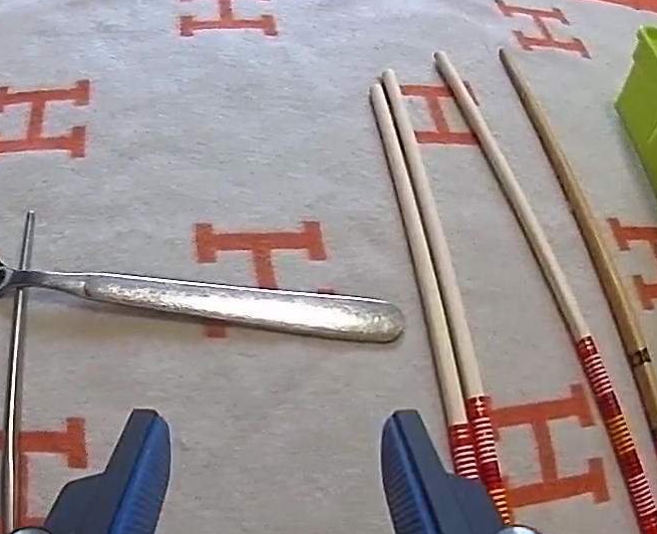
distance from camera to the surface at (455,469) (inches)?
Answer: 7.5 inches
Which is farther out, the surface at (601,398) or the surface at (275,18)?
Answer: the surface at (275,18)
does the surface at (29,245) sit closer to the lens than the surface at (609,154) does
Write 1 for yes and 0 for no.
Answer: 1
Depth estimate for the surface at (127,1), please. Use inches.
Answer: 10.8 inches
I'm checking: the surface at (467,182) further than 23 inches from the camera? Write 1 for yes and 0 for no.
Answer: 0
